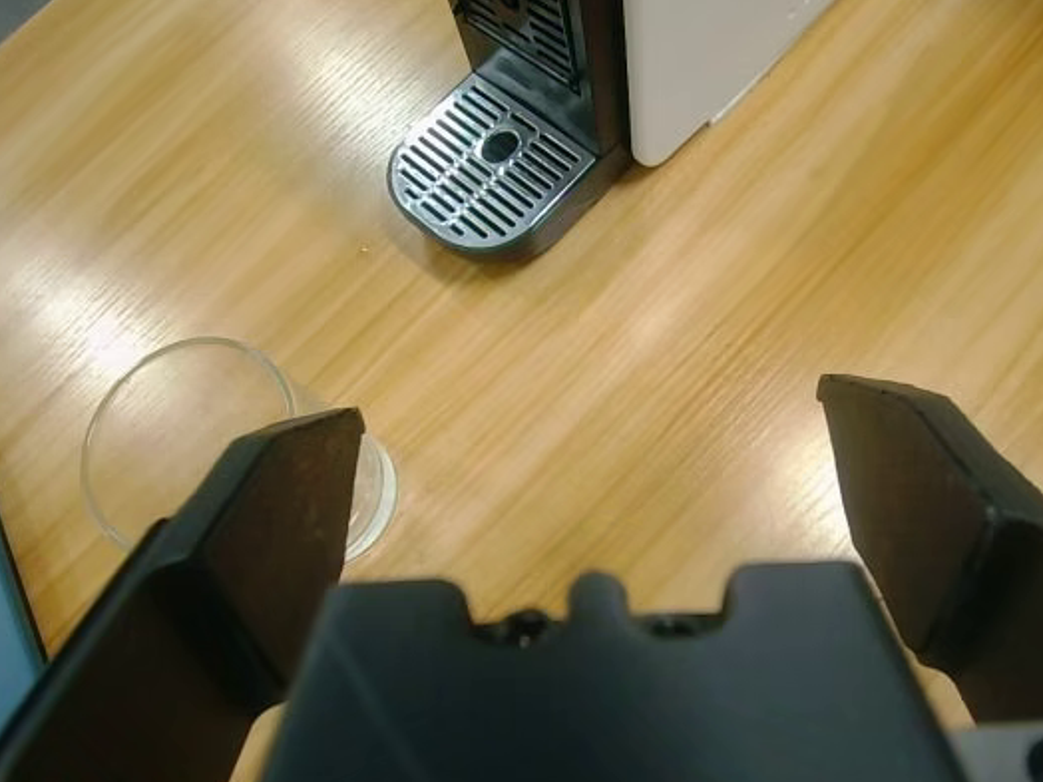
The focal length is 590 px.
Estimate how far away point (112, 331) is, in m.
0.298
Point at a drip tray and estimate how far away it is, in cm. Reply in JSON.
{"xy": [484, 174], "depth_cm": 26.9}
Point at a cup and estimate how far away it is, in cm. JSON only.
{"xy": [202, 392], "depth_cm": 28.3}
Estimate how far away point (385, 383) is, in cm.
27.5
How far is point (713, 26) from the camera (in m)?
0.241
